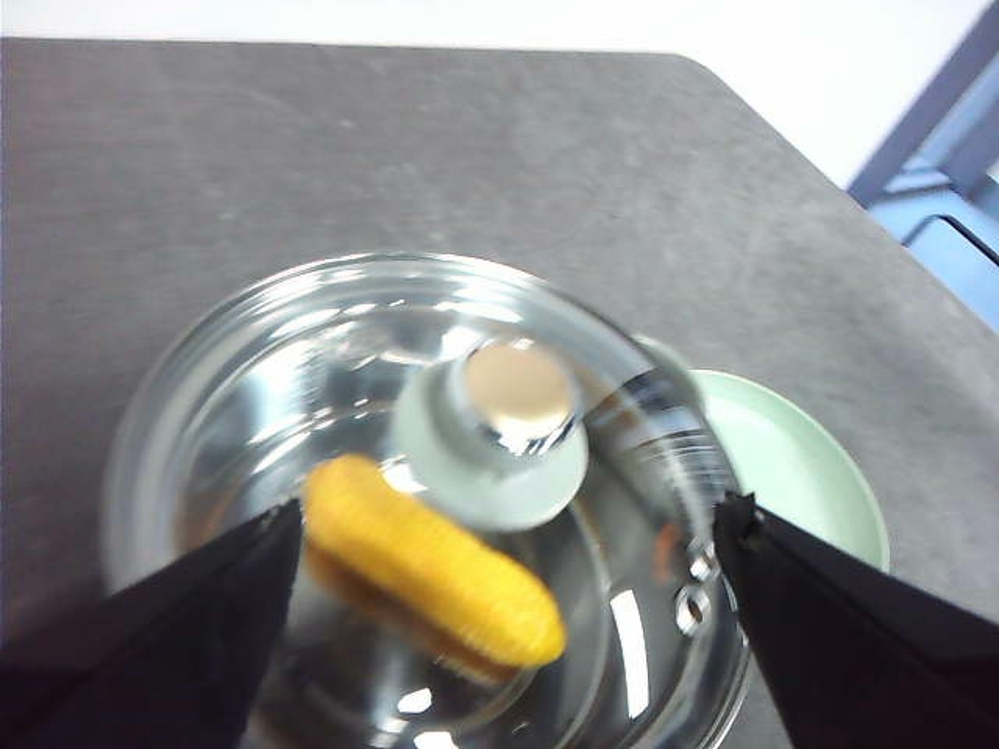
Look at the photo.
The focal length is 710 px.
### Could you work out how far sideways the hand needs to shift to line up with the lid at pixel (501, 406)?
left 0.3 cm

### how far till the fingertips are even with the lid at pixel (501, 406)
9.2 cm

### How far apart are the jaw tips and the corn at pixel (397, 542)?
16.4 cm

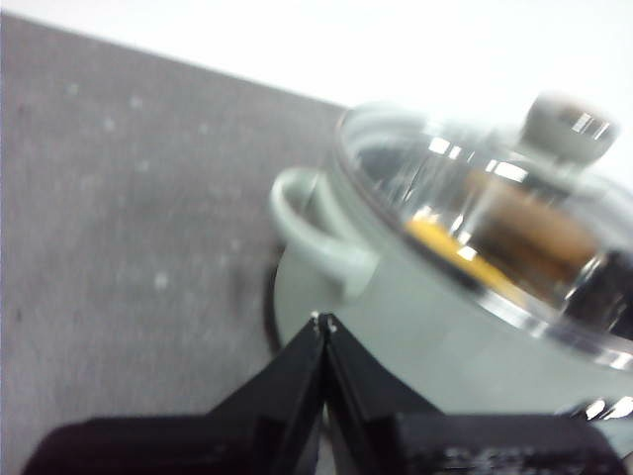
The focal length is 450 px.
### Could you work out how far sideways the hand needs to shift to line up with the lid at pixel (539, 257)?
right 16.5 cm

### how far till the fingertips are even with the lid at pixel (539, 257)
20.4 cm

